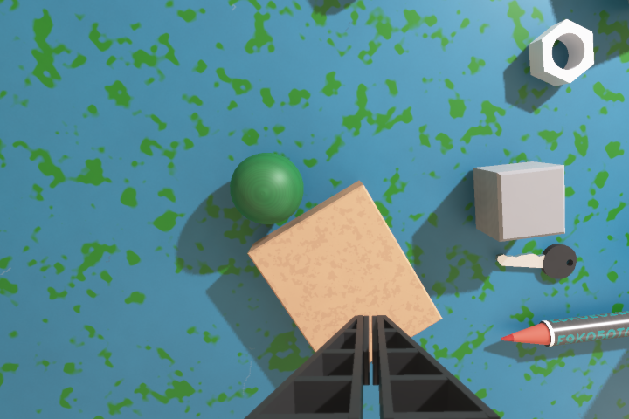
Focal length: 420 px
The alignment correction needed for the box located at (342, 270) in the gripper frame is 1.3 centimeters left and 0.7 centimeters up.
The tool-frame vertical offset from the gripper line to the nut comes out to 11.1 centimeters up.
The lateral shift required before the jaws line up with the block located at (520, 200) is 6.9 centimeters right.
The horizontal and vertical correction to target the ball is 4.4 centimeters left and 4.8 centimeters up.
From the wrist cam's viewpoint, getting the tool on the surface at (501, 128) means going up.
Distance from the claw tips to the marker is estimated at 15.4 centimeters.
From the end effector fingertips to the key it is 12.3 centimeters.
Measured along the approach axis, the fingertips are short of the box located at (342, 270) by 4.8 centimeters.
